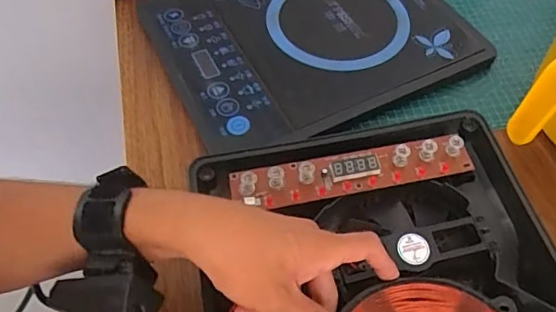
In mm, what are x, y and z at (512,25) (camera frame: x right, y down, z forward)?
(305, -169, 619)

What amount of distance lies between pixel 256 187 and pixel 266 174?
0.044 feet

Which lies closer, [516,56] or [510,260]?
[510,260]

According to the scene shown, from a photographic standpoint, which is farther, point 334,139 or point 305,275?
point 334,139

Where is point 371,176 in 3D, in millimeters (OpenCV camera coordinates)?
(82, 17, 438)

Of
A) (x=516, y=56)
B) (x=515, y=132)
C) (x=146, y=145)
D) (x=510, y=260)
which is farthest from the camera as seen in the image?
(x=516, y=56)

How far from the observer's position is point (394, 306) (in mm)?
367

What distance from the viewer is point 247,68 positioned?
56.2 centimetres

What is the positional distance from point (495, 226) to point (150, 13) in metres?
0.466

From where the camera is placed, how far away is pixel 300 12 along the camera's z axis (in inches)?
23.86

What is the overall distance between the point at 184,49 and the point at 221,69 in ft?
0.193

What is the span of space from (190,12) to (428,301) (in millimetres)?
430

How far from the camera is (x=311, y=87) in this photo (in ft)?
1.801

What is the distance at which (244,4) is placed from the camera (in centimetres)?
62.8

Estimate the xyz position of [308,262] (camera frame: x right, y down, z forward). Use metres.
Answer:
(0.020, 0.067, 0.332)

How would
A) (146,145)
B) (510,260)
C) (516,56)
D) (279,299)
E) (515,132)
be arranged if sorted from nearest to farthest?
(279,299), (510,260), (515,132), (146,145), (516,56)

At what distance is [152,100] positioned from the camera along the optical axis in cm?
56.6

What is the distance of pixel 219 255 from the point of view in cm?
31.8

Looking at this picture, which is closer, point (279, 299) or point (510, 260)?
point (279, 299)

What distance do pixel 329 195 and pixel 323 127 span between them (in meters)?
0.102

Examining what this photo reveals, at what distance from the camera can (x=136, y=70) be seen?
0.588m

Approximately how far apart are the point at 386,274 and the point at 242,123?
0.708 ft

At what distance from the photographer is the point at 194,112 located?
533 millimetres
